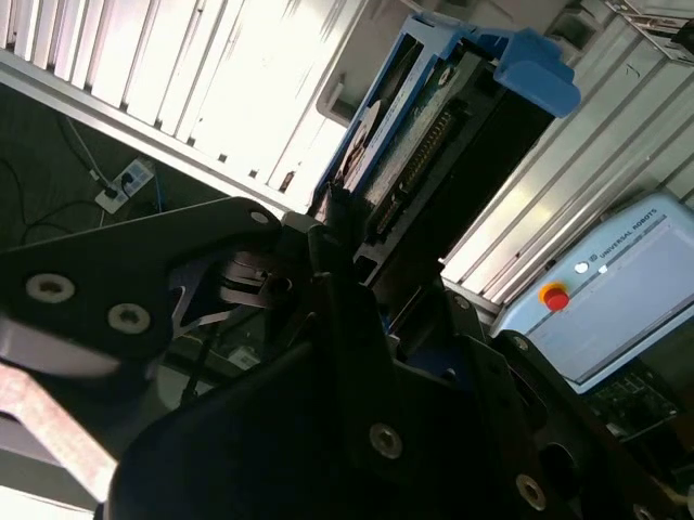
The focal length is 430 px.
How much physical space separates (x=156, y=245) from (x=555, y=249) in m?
0.591

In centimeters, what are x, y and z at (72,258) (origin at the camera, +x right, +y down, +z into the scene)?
(-4.6, 0.0, 7.2)

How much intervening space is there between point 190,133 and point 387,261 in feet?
1.464

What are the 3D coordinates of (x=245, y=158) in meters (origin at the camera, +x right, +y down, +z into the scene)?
(-0.119, -0.119, 0.517)

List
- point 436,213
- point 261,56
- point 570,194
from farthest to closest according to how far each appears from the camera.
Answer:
point 570,194
point 261,56
point 436,213

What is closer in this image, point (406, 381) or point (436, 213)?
point (406, 381)

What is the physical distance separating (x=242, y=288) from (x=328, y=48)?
40.9cm

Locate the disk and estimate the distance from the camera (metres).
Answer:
(429, 137), 0.112 metres

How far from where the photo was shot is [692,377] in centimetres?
188.7

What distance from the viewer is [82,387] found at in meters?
0.065

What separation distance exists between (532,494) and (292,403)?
0.042m

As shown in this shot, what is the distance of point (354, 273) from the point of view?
0.108 m

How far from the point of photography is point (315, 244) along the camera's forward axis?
11.1cm

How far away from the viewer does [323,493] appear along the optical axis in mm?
61

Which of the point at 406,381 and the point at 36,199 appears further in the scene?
the point at 36,199

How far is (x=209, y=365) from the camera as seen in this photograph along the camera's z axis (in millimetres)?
1871

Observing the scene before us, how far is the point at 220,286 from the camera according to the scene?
101 mm

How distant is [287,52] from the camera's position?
45.0cm
